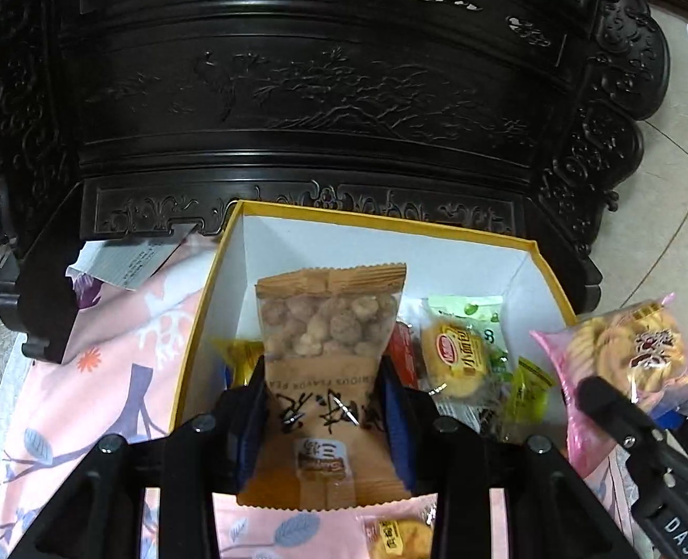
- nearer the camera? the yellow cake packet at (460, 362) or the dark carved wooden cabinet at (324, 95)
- The yellow cake packet is nearer the lens.
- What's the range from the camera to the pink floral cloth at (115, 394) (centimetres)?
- The depth is 24.0 cm.
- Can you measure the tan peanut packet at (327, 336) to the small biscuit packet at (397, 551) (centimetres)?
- About 20.1 cm apart.
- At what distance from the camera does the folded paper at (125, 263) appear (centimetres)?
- It's about 35.1 cm away.
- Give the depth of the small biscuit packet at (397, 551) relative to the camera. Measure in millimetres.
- Depth: 177 mm.
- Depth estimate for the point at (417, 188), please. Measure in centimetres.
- Its depth is about 39.3 cm.
